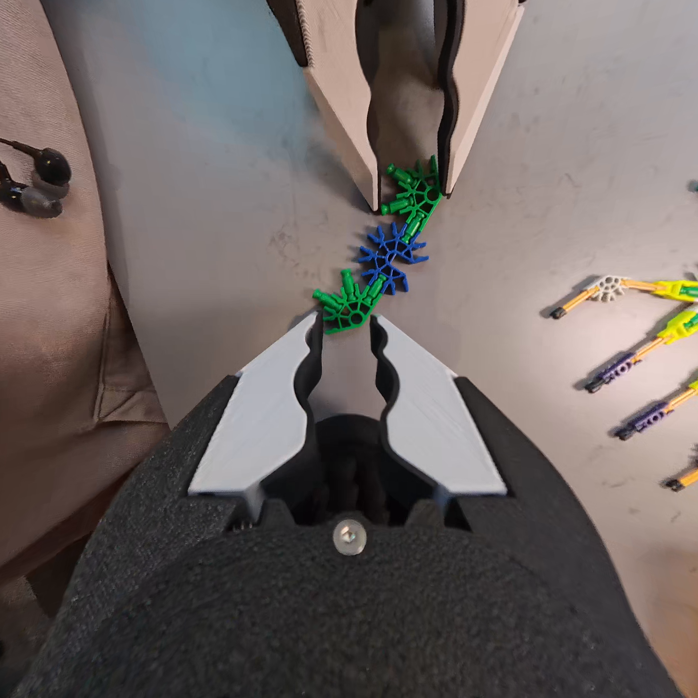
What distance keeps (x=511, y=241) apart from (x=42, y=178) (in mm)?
227

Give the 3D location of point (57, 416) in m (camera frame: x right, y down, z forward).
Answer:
(-0.152, 0.035, 0.153)

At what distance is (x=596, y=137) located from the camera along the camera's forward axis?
15.2 cm

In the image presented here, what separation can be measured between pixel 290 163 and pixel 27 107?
0.379 ft

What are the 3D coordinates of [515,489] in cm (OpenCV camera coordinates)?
(3.6, 3.1, 6.4)

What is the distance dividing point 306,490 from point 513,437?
0.181 feet

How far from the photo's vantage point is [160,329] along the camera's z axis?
0.562 ft

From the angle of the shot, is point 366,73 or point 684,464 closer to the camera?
point 366,73

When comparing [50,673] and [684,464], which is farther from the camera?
[684,464]

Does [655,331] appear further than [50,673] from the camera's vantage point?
Yes

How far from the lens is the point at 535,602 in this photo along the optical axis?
4.4 cm

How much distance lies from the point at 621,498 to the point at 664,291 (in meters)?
0.125

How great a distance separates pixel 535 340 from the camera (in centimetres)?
16.8

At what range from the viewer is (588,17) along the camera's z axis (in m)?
0.144

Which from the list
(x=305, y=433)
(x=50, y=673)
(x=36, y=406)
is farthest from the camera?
(x=36, y=406)

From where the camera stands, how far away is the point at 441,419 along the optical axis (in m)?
0.080

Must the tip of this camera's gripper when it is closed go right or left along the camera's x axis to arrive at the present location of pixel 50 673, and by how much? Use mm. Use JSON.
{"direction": "left", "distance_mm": 41}

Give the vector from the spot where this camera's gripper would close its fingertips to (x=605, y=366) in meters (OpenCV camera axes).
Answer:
(0.148, 0.024, 0.016)

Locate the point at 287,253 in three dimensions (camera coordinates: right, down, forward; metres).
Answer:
(-0.034, -0.054, 0.164)

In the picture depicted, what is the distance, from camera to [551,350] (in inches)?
6.64

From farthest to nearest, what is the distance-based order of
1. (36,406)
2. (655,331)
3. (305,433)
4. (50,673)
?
1. (655,331)
2. (36,406)
3. (305,433)
4. (50,673)

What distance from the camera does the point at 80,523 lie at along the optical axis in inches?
7.27

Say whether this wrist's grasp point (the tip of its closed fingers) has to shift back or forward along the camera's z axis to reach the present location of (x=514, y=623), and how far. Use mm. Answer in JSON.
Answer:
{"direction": "back", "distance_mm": 110}

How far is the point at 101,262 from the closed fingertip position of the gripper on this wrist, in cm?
13.3

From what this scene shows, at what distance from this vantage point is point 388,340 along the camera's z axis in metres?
0.115

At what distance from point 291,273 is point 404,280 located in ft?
0.210

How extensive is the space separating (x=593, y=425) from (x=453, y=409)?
0.491 feet
